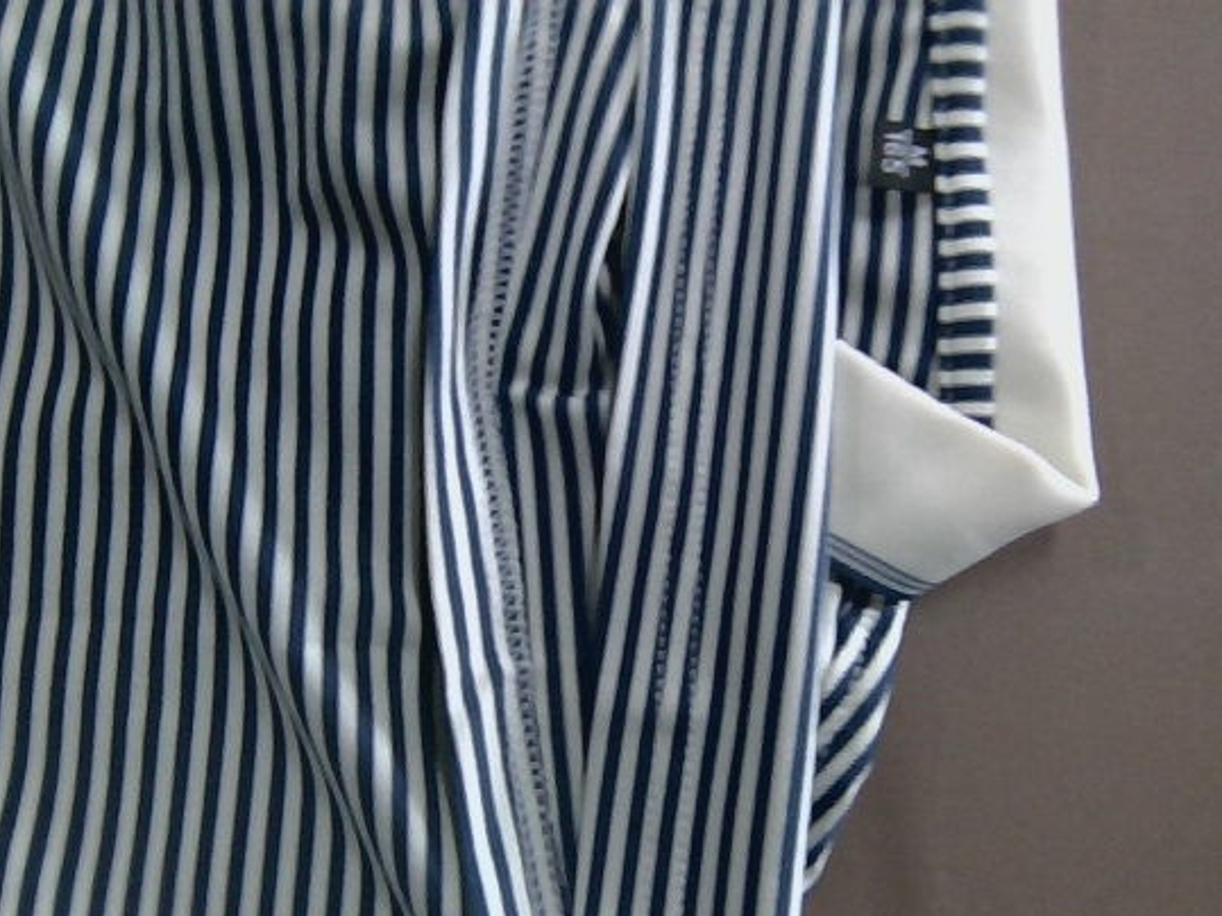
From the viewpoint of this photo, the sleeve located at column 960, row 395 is 8 inches away.
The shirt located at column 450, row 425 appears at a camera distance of 8 inches.
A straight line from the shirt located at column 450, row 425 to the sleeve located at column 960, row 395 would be 4 inches long.
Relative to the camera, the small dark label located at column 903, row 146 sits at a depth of 8 inches.
